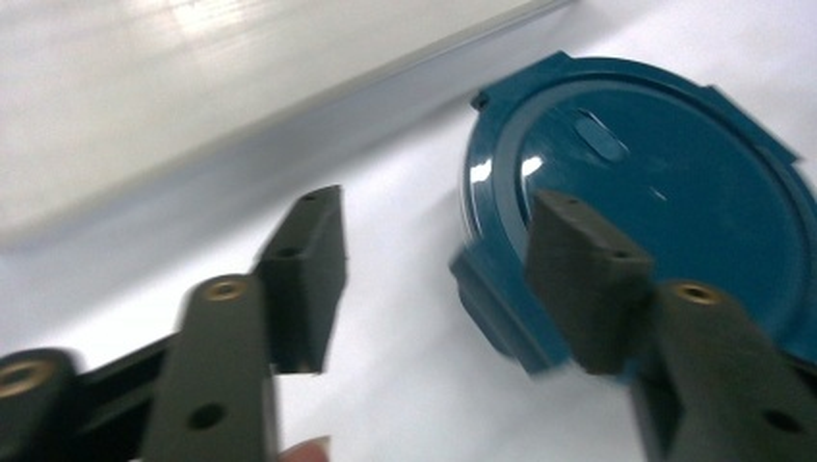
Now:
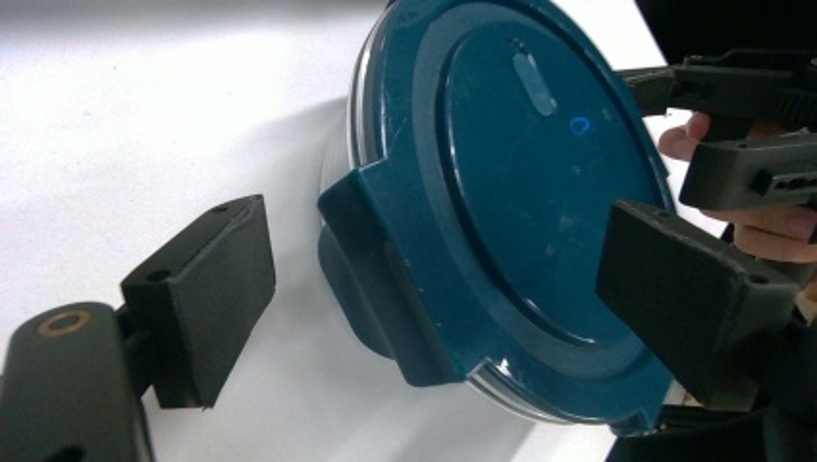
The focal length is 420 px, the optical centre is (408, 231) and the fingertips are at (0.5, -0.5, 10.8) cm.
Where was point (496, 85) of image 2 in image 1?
[562, 153]
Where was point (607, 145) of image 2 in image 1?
[699, 162]
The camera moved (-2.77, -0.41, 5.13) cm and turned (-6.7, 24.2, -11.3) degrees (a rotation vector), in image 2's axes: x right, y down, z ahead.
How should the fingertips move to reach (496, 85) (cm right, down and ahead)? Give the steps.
In image 1: (562, 153)
Lens distortion: small
With the camera's turn undone = (562, 153) rotated by (6.7, -24.2, 11.3) degrees = (397, 121)
Parallax in x = 397 - 496 = -99 px
Pixels from centre = 397 - 408 = -11 px
Depth = (focal length * move right - pixels from centre * move ahead) / parallax = (420 * (-2.77) - (-11) * 5.13) / (-99) = (-1163.4 - (-56.43)) / (-99) = -1106.97 / (-99) = 11.2 cm
Right of the camera = (x - centre x) * depth / focal length = (496 - 408) * 11.2 / 420 = 2.3 cm
Down from the camera = (y - centre y) * depth / focal length = (85 - 231) * 11.2 / 420 = -3.9 cm
Offset = (right, down, depth) - fingertips = (2.3, -3.9, 11.2) - (0.5, -0.5, 10.8) = (1.8, -3.4, 0.4) cm
Between the fingers? no
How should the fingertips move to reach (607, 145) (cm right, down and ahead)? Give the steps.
In image 1: (699, 162)
Lens distortion: small
With the camera's turn undone = (699, 162) rotated by (6.7, -24.2, 11.3) degrees = (500, 160)
Parallax in x = 500 - 607 = -107 px
Pixels from centre = 500 - 408 = 92 px
Depth = (focal length * move right - pixels from centre * move ahead) / parallax = (420 * (-2.77) - 92 * 5.13) / (-107) = (-1163.4 - 471.96) / (-107) = -1635.36 / (-107) = 15.3 cm
Right of the camera = (x - centre x) * depth / focal length = (607 - 408) * 15.3 / 420 = 7.2 cm
Down from the camera = (y - centre y) * depth / focal length = (145 - 231) * 15.3 / 420 = -3.1 cm
Offset = (right, down, depth) - fingertips = (7.2, -3.1, 15.3) - (0.5, -0.5, 10.8) = (6.7, -2.6, 4.5) cm
Between the fingers? no
